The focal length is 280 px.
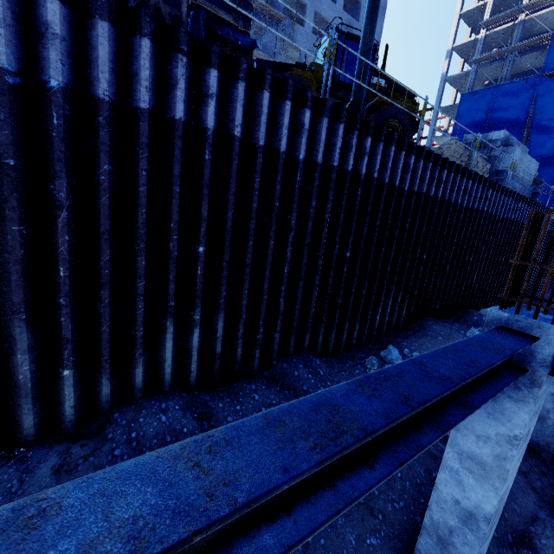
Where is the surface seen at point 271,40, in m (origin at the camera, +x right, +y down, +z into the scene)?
(-0.58, -24.29, 28.42)

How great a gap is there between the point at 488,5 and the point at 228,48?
50810mm

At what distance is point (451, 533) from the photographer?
3.53 metres

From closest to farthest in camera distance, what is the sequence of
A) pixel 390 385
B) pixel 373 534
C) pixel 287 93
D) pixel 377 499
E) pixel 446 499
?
1. pixel 390 385
2. pixel 446 499
3. pixel 373 534
4. pixel 377 499
5. pixel 287 93

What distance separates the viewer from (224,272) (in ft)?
17.7

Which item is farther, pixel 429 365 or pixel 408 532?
pixel 408 532

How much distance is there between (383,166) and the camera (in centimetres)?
740

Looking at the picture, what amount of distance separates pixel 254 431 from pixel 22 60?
4.88m

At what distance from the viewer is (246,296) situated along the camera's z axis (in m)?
5.84

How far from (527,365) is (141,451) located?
17.5ft

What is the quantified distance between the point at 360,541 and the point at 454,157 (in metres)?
12.8

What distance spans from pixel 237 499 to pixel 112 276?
434 cm

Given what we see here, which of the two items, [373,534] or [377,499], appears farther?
[377,499]

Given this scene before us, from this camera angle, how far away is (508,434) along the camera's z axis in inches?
119

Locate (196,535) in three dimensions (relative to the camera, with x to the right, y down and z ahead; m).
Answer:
(-0.22, 0.70, 0.75)

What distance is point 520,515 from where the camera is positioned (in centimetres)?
541

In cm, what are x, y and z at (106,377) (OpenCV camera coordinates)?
(-286, 169, 465)

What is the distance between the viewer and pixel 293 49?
32.0 metres

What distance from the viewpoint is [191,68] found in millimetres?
4336

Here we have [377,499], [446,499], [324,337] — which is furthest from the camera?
[324,337]

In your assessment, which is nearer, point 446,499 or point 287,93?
point 446,499

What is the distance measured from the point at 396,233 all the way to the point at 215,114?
609cm

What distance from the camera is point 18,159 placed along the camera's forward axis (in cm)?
345
